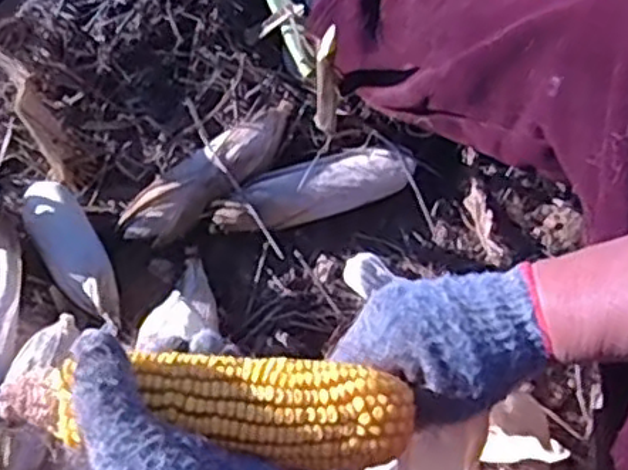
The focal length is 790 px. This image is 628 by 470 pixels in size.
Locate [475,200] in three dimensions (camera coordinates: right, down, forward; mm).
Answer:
(183, -39, 904)

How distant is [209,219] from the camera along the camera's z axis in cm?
86.1

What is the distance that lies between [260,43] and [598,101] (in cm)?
45.1

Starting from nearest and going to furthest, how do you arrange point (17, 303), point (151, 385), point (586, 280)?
point (151, 385) → point (586, 280) → point (17, 303)

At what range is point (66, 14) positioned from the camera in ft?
3.023

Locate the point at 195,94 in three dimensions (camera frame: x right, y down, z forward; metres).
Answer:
(-0.140, -0.166, 0.924)

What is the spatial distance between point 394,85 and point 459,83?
120 mm

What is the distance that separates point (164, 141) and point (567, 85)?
48.7 centimetres

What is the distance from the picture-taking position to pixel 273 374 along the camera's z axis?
1.347 feet

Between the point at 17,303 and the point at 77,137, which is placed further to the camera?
the point at 77,137

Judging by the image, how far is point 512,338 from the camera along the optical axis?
44.6cm

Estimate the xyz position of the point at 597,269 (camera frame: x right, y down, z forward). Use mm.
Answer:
(155, 18, 438)

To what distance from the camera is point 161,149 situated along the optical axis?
3.013 feet

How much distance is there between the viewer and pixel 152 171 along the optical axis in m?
0.921

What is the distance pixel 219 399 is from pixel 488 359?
0.493 feet

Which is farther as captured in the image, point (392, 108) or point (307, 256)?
point (307, 256)

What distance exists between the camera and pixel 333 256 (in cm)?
88.4

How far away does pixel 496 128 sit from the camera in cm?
70.4

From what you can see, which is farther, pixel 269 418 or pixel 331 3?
pixel 331 3

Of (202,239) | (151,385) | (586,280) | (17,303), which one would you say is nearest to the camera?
(151,385)

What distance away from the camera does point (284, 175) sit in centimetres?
87.2

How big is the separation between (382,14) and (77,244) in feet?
1.319

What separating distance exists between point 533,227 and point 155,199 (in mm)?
424
